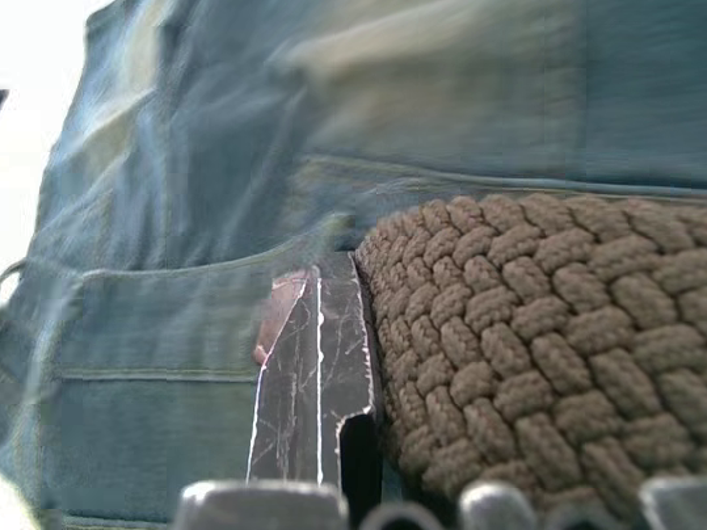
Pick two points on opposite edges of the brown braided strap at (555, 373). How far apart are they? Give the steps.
True size ≈ 4.0 cm
Endpoints: (555, 198), (555, 505)
Size in pixels = 505 − 198 = 307 px
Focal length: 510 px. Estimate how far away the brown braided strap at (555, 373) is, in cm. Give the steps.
Depth = focal length × true size ÷ size in pixels = 510 × 4.0 ÷ 307 = 6.6 cm
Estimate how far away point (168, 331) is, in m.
0.188
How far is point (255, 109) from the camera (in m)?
0.207
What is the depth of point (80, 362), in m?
0.217
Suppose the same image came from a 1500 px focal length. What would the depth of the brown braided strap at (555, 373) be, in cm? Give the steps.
Depth = focal length × true size ÷ size in pixels = 1500 × 4.0 ÷ 307 = 19.5 cm
